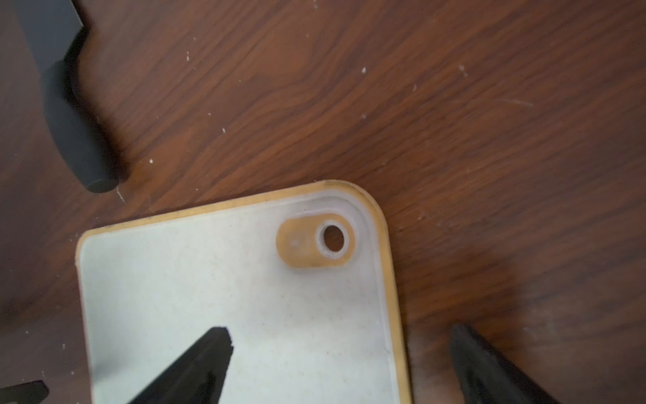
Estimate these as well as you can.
Question: The spot at 497,389 and the spot at 374,205: which one is nearer to the camera? Use a full sentence.
Answer: Of the two, the spot at 497,389 and the spot at 374,205, the one nearest the camera is the spot at 497,389.

Question: Give the depth of the spot at 407,53 relative to the camera. Use a full sentence.
Answer: The distance between the lens and the spot at 407,53 is 102 mm.

Question: What depth would a depth sensor at the camera report for the spot at 516,359? Use a full sentence.
Answer: The spot at 516,359 has a depth from the camera of 89 mm.

Question: I'd like the distance from the camera to the spot at 560,302. Use a full sentence.
Answer: From the lens, the spot at 560,302 is about 83 mm away.

Question: I'm wondering how far the spot at 414,102 is from the spot at 497,389. Use a full sentence.
Answer: The segment joining the spot at 497,389 and the spot at 414,102 has a length of 98 mm.

